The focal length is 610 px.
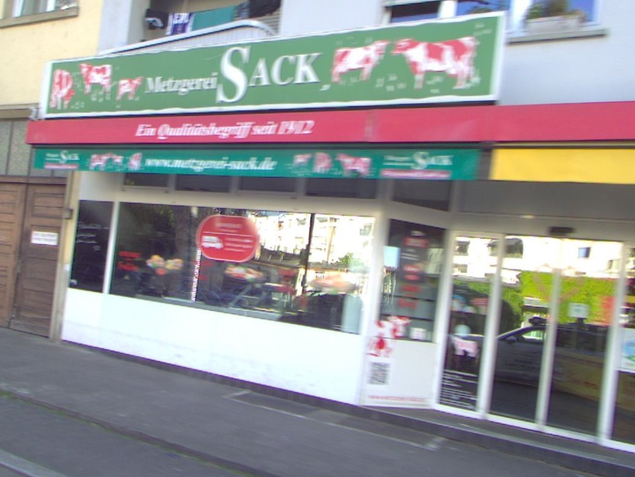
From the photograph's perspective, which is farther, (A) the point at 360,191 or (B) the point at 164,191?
(B) the point at 164,191

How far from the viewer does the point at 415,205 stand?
847 centimetres

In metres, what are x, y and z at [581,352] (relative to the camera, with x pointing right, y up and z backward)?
(4.30, -1.83, -10.55)

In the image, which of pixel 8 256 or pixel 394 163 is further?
pixel 8 256

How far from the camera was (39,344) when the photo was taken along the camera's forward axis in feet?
29.2

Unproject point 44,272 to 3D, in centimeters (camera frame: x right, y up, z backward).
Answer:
(-457, -53, -969)

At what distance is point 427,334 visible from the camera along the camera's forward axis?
25.0 ft

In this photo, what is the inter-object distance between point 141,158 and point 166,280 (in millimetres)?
3419

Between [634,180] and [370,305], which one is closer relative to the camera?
[634,180]

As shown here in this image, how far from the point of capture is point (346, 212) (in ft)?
24.6

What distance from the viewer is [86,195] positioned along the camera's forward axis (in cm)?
921

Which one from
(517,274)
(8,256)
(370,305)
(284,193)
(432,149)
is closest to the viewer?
(432,149)

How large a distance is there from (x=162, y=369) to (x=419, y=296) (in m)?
3.62

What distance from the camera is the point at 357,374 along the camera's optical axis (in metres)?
7.19

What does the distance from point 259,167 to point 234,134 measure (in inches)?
20.1

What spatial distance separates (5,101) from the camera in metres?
10.3

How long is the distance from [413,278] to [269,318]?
6.11ft

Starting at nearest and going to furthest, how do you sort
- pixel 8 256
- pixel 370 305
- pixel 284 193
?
pixel 370 305 → pixel 284 193 → pixel 8 256

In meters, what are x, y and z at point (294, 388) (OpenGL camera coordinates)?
(-0.29, -1.79, -7.48)

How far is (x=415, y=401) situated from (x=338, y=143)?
3.19m

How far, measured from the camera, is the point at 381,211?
7333 mm

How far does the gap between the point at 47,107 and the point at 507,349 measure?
11.0 meters

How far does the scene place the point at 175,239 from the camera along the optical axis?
10428 millimetres
